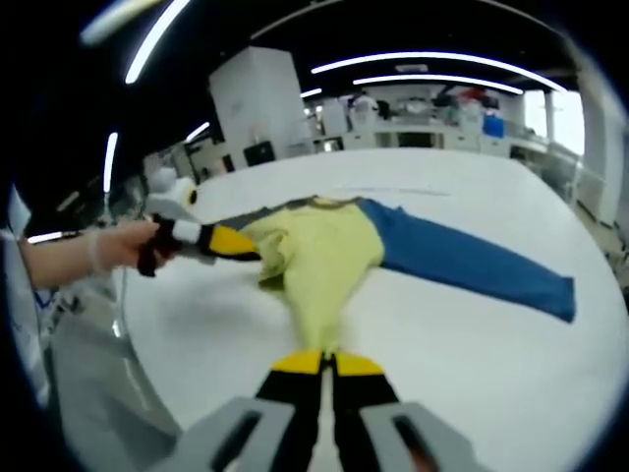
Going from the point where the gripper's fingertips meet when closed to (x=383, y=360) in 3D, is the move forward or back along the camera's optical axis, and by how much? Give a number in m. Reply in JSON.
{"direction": "forward", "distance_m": 0.037}

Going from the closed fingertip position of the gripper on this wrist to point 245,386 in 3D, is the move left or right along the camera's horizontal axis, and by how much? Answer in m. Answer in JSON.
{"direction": "left", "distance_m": 0.090}

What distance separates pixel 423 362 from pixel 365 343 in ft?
0.20

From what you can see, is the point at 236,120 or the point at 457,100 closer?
the point at 236,120

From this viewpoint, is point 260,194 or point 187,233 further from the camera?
point 260,194

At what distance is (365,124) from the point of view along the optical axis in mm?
2048

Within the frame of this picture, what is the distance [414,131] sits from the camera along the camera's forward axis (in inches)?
76.40

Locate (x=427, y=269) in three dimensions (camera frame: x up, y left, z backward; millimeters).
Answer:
(-21, -130, -236)

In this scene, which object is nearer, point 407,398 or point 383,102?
point 407,398

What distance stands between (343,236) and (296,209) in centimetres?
17.9

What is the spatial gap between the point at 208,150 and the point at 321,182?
226.89 inches

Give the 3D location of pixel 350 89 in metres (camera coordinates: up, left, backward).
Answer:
(4.684, -0.762, -4.508)

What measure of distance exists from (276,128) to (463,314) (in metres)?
3.03

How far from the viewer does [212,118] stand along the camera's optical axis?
99.94 inches

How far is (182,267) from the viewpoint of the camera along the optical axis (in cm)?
38.8

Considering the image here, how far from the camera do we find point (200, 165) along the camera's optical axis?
4.87m

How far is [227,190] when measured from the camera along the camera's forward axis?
910mm

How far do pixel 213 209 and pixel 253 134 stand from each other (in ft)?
7.64

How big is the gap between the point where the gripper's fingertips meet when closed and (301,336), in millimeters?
89

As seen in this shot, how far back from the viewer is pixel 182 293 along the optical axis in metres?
0.31

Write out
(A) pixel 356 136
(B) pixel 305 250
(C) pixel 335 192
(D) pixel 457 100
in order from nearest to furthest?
(B) pixel 305 250, (C) pixel 335 192, (A) pixel 356 136, (D) pixel 457 100

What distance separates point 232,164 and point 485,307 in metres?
3.67

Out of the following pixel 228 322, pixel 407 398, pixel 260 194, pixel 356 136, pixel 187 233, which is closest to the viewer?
pixel 407 398

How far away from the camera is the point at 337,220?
15.04 inches

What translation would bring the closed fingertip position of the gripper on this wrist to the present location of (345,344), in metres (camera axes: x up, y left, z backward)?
(-0.034, -0.010, -0.060)

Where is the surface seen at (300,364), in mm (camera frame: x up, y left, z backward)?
(-53, 11, -89)

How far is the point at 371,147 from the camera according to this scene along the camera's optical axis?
2081 millimetres
